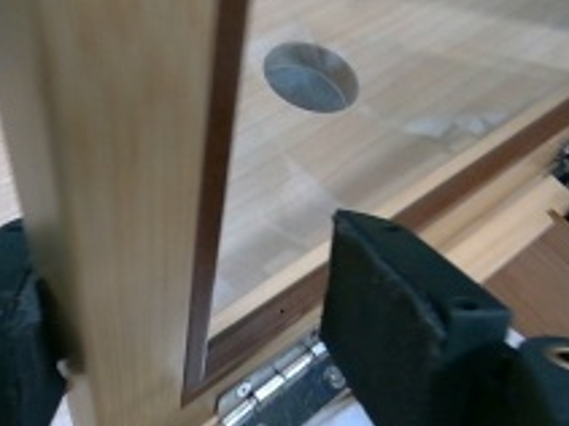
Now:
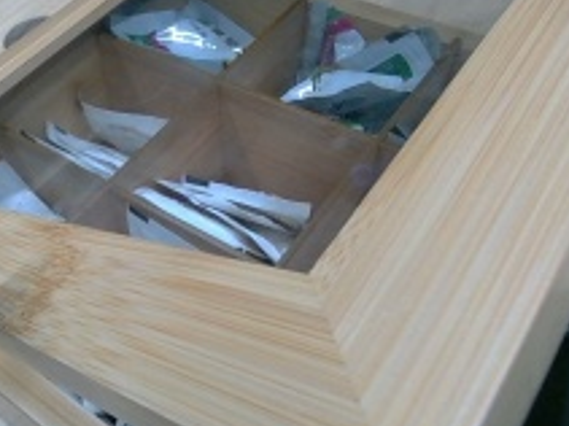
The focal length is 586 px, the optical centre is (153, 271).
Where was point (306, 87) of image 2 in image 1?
out of view
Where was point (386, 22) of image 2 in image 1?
out of view
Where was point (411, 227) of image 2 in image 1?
out of view
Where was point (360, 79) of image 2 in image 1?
out of view
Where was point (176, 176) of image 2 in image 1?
out of view
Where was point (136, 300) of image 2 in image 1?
out of view
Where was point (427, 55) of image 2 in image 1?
out of view
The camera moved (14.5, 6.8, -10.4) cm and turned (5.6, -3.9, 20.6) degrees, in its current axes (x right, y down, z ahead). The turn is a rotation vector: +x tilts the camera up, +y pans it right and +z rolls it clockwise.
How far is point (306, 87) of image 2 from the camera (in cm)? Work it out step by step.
In image 1: out of view, so can't triangulate
Depth by eye: about 26.0 cm
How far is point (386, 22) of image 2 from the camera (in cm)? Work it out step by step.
In image 1: out of view, so can't triangulate
Depth by eye: about 25.1 cm
